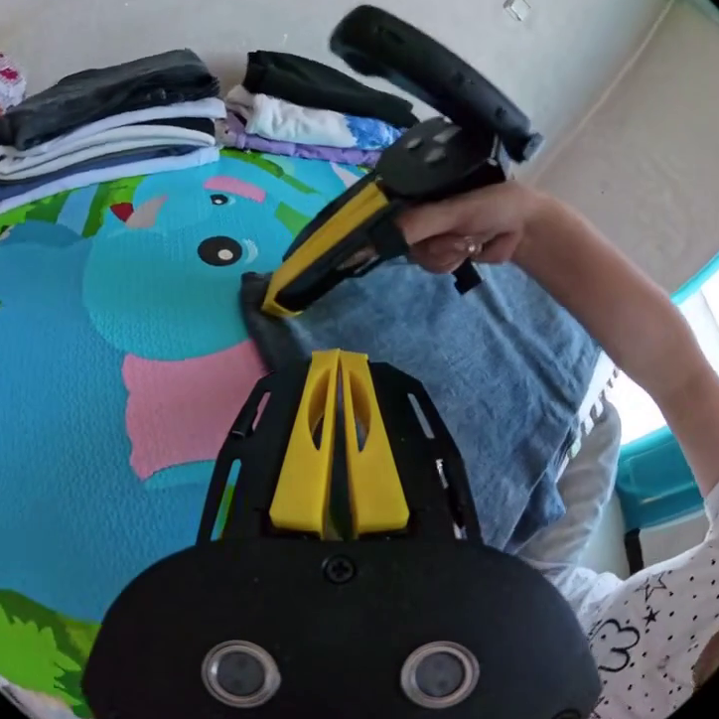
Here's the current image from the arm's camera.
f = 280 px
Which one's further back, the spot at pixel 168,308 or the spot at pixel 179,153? the spot at pixel 179,153
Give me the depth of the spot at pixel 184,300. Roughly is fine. 26 cm
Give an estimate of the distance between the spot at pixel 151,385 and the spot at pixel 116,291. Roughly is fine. 12 cm
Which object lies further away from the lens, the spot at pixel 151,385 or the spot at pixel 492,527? the spot at pixel 492,527
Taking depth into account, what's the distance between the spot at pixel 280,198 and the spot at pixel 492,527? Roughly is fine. 54 cm
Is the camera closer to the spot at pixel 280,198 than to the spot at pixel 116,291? no
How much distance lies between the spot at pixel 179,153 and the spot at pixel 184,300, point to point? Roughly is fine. 31 cm
